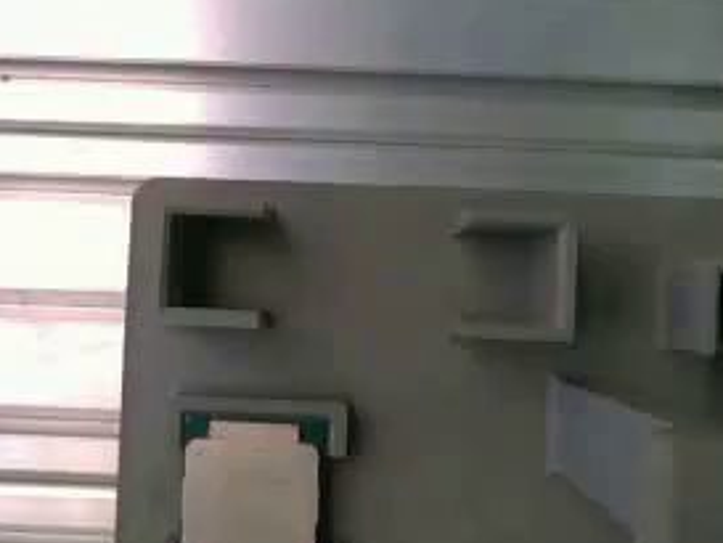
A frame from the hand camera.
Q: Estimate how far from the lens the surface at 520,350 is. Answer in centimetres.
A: 35.3 cm
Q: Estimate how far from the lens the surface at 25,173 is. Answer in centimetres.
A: 35.7 cm
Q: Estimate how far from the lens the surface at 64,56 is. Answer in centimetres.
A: 35.7 cm
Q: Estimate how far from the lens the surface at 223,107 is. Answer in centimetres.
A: 35.8 cm
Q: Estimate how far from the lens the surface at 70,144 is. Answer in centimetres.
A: 35.7 cm
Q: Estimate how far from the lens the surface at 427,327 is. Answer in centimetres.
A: 35.2 cm
